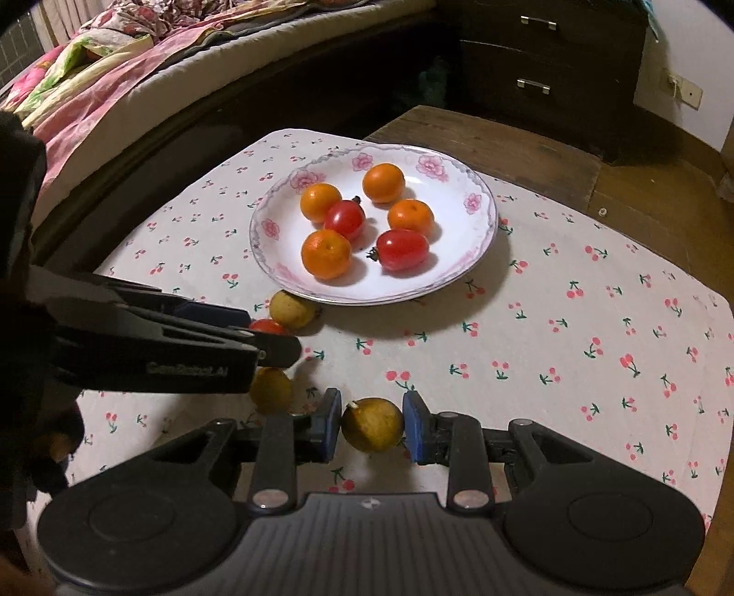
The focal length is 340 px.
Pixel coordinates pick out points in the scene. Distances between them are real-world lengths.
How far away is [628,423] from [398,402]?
0.147m

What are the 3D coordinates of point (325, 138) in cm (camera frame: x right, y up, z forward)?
(-5.5, 22.0, 37.3)

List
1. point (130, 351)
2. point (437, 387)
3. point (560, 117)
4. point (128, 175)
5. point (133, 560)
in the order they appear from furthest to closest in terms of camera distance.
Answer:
1. point (560, 117)
2. point (128, 175)
3. point (437, 387)
4. point (130, 351)
5. point (133, 560)

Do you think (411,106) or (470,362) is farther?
(411,106)

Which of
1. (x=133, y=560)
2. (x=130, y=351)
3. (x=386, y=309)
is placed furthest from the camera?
(x=386, y=309)

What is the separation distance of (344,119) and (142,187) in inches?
16.78

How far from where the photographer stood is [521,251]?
242 mm

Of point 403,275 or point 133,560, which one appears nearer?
point 133,560

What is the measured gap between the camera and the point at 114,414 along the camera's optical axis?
205 mm

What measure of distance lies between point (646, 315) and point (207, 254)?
36.8cm

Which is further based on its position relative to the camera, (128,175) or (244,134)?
(244,134)

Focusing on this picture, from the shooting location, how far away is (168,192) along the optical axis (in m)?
0.366

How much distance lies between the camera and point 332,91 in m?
0.535

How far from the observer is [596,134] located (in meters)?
0.686

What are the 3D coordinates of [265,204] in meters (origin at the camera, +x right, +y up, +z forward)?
(-0.086, 0.094, 0.260)

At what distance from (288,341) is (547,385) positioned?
0.509 ft

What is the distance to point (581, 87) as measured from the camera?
1.993 ft

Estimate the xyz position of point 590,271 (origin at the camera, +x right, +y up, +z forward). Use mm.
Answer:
(168, 36, 220)

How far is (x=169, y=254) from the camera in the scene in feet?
0.950

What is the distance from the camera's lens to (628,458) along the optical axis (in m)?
0.147

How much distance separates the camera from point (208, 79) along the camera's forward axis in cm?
33.4

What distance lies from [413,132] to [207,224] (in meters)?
0.272

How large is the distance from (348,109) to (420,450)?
683 millimetres
